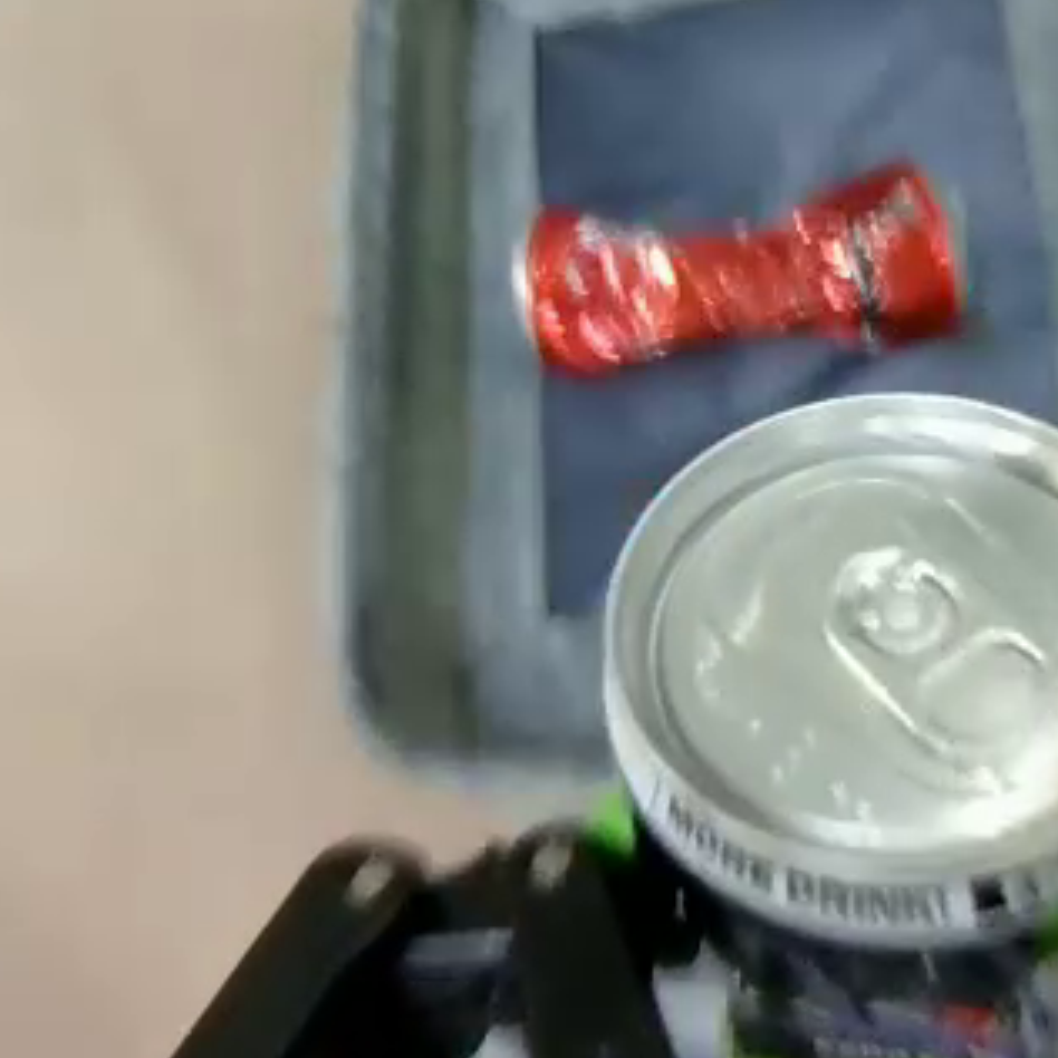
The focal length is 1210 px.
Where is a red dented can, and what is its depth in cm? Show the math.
Location: (741, 282)
Edges: (524, 300), (956, 245)
Apparent span = √((956 - 524)² + (300 - 245)²) = 435 px
Physical span ≈ 12.2 cm
Distance from the camera = focal length × physical span / apparent span = 1210 × 12.2 / 435 = 33.9 cm
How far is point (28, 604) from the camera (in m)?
0.43
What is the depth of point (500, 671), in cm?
35.4
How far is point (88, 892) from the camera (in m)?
0.39
